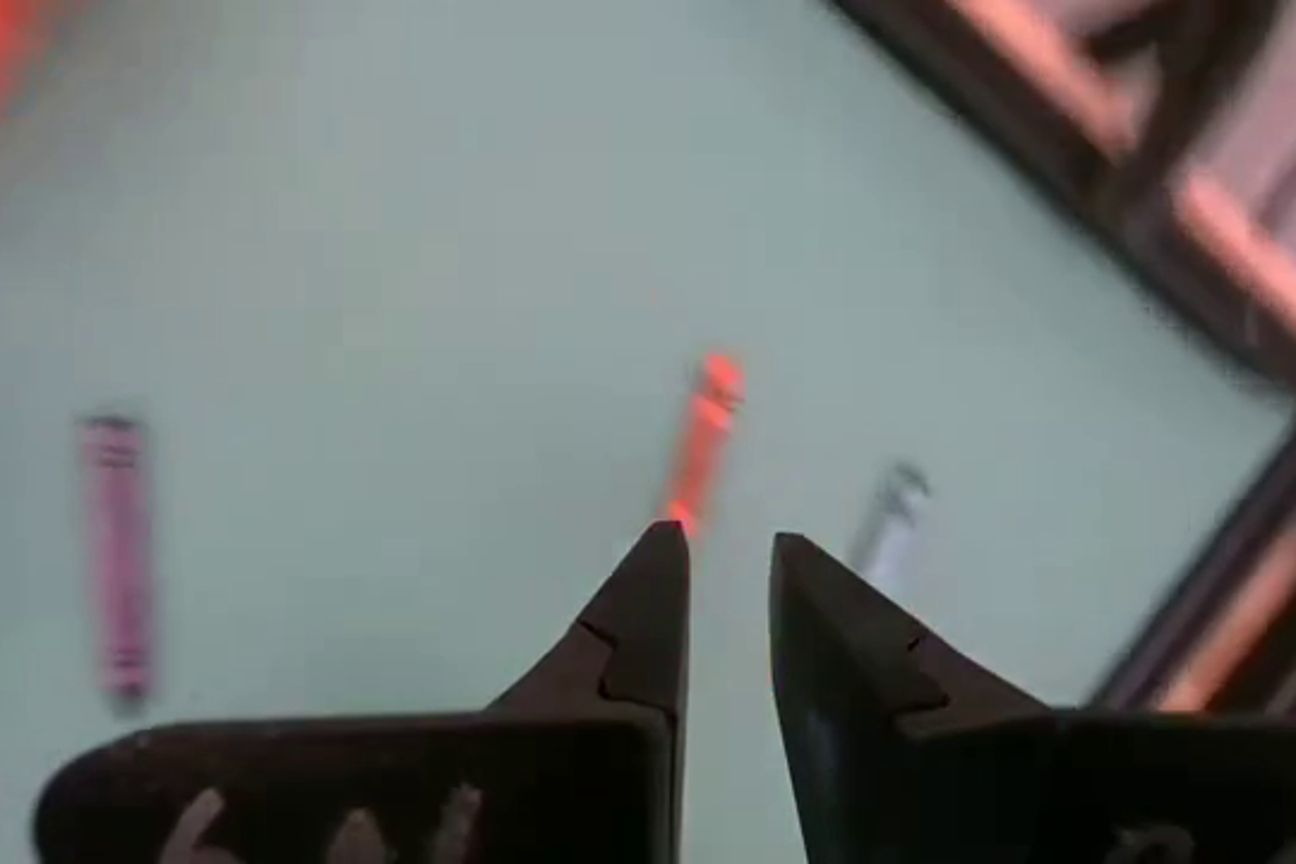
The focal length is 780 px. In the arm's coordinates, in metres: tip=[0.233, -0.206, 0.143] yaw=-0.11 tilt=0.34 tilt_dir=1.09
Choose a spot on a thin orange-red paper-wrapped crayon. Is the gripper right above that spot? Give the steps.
Thin orange-red paper-wrapped crayon: at (699, 445)
Going straight down, the gripper lands at: (643, 473)
Error right in the image: about 0.016 m
Error up in the image: about 0.009 m
Image right, in the arm's axes = (cos(yaw), sin(yaw)) = (cos(-0.11), sin(-0.11)) = (0.994, -0.110)
Image up, in the arm's axes = (-sin(yaw), cos(yaw)) = (0.110, 0.994)
Move = error right * image right + error up * image up = 0.016 * (0.994, -0.110) + 0.009 * (0.110, 0.994) = (0.017, 0.007) m
New position = tip + move = (0.233, -0.206) + (0.017, 0.007) = (0.250, -0.199) m
Distance to move = sqrt(0.017^2 + 0.007^2) = 0.018 m
Lined up (within 0.02 m)? 0.018 < 0.02, so yes
